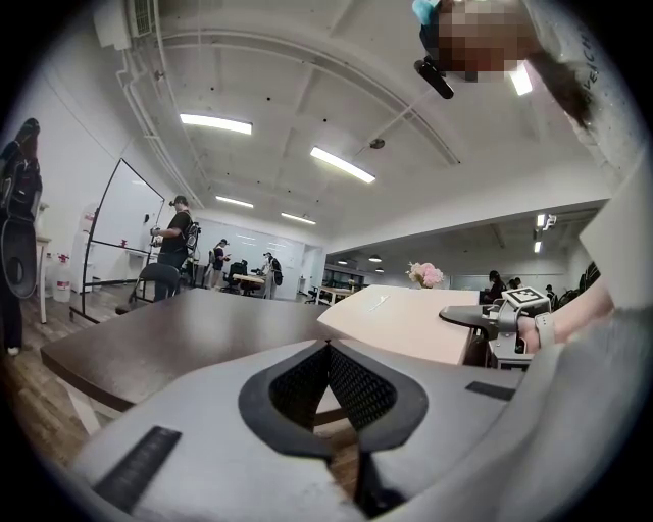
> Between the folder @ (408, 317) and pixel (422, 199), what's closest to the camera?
the folder @ (408, 317)
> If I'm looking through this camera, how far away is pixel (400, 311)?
30 centimeters
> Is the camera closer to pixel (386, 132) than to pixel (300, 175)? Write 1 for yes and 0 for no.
1
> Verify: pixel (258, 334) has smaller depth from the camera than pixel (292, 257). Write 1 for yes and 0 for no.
1
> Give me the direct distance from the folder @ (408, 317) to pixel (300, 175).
467 centimeters
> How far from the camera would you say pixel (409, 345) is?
21 centimeters
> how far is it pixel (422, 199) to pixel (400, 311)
354 centimeters
